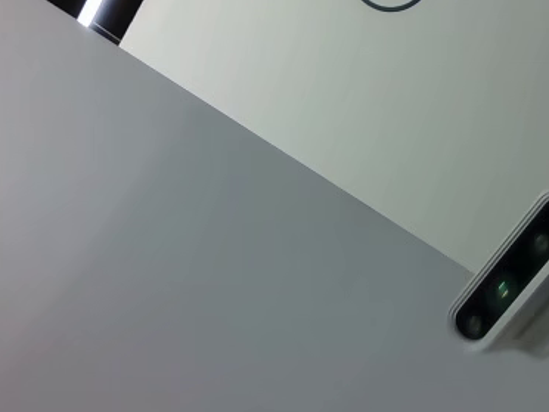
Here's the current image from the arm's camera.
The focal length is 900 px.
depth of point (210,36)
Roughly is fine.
Point (210,36) sits 287 centimeters from the camera.
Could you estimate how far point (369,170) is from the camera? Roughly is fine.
From the lens, point (369,170) is about 227 centimeters away.
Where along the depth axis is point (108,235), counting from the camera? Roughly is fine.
From the viewpoint of this photo, point (108,235) is 92 centimeters away.
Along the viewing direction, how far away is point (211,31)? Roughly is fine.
In camera coordinates, point (211,31) has a depth of 288 centimeters.
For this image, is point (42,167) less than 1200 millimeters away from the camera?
Yes
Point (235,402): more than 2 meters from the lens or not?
No
